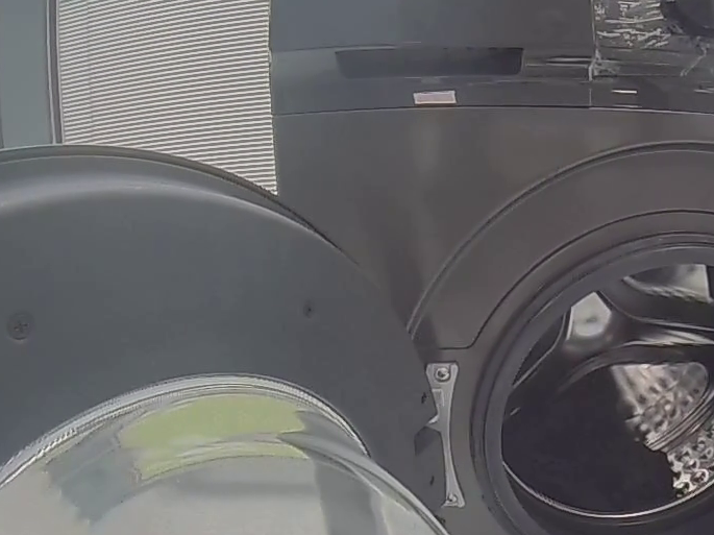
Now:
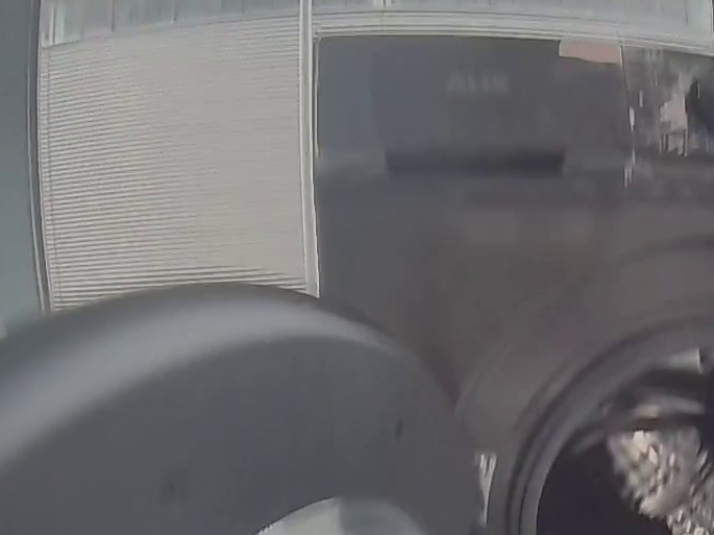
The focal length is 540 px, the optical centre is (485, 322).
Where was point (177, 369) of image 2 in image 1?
[36, 213]
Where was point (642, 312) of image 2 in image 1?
[613, 220]
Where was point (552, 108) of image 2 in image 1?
[510, 3]
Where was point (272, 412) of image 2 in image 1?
[143, 267]
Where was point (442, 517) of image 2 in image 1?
[376, 414]
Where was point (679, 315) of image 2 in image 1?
[657, 227]
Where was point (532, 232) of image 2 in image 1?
[490, 131]
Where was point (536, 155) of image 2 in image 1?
[492, 51]
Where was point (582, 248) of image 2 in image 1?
[544, 149]
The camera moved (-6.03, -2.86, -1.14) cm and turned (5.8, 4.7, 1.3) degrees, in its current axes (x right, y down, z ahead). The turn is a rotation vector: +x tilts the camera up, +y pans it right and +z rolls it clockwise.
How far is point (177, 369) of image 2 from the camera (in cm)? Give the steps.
In image 1: (36, 213)
Lens distortion: too large to triangulate
Depth by eye ~ 13.1 cm
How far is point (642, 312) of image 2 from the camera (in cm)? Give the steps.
In image 1: (613, 220)
Lens distortion: small
Corrected for the turn = (613, 220) rotated by (-5.8, -4.7, -1.3) degrees = (564, 275)
Shift in x = 564 - 642 = -78 px
Pixels from centre = 564 - 485 = 79 px
Depth = (focal length * move right - pixels from centre * move ahead) / shift = (540 * (-6.03) - 79 * (-1.14)) / (-78) = (-3256.2 - (-90.06)) / (-78) = -3166.14 / (-78) = 40.6 cm
